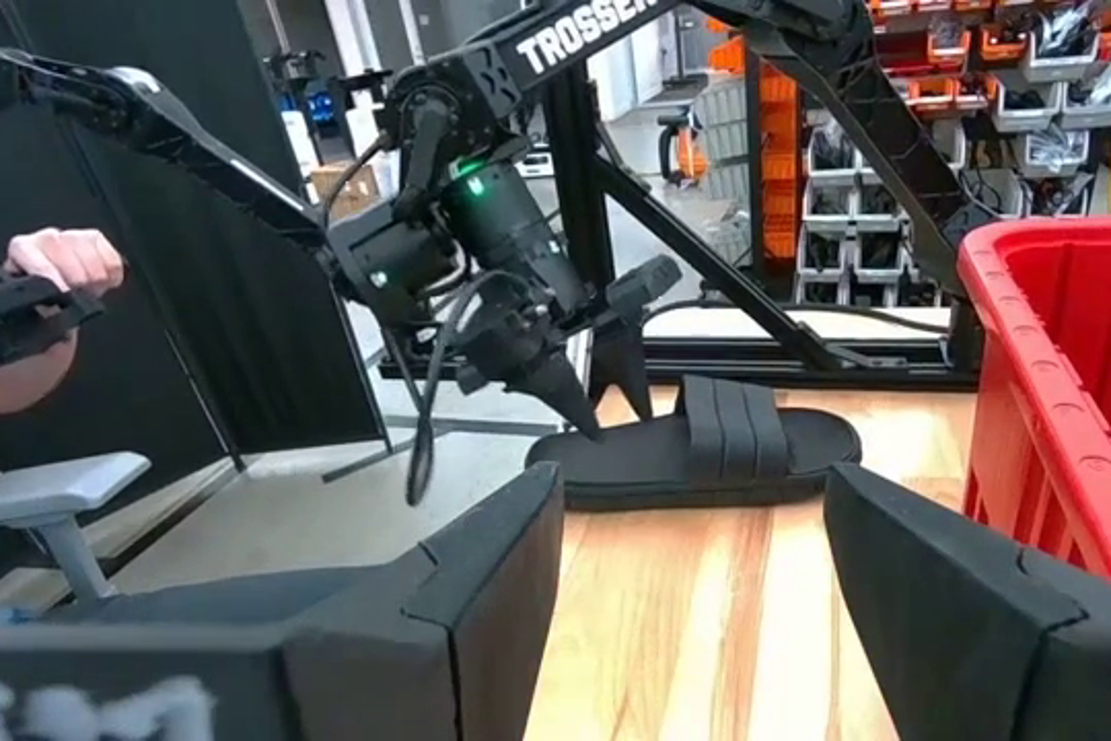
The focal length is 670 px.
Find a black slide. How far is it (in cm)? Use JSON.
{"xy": [733, 453], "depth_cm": 49.2}
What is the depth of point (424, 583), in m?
0.065
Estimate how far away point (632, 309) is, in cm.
42.9
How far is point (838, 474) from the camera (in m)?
0.100
